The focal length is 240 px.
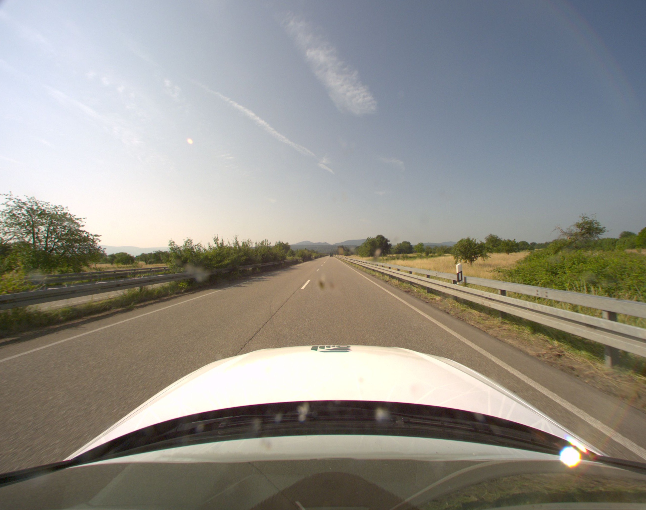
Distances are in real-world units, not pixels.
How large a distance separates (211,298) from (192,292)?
2540 mm

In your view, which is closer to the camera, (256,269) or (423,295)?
(423,295)

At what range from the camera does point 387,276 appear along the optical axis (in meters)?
15.8

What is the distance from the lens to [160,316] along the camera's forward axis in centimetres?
609

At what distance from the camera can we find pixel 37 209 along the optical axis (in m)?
32.2

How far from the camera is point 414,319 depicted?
559cm

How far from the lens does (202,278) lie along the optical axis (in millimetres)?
12920

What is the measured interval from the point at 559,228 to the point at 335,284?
32.3 metres

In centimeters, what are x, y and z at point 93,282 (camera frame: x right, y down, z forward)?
(-742, 91, 765)

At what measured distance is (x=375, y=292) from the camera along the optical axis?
964 centimetres

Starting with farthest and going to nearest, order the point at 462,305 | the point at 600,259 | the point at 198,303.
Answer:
the point at 600,259
the point at 198,303
the point at 462,305

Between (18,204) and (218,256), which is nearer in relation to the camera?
(218,256)

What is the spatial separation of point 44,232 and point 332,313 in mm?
46693

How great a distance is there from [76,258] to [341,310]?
43.4m

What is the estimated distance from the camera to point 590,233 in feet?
90.3

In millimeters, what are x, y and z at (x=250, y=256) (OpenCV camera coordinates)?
(-6055, 256, 18928)

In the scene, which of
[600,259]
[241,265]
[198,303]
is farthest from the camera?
[241,265]

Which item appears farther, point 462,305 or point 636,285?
point 636,285

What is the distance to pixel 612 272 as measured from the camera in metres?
10.6

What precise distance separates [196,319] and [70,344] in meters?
2.12

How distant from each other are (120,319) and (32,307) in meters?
1.91

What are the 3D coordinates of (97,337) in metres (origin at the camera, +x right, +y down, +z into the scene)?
(-4.34, 1.57, 4.56)

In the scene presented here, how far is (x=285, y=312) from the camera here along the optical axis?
6.47 m
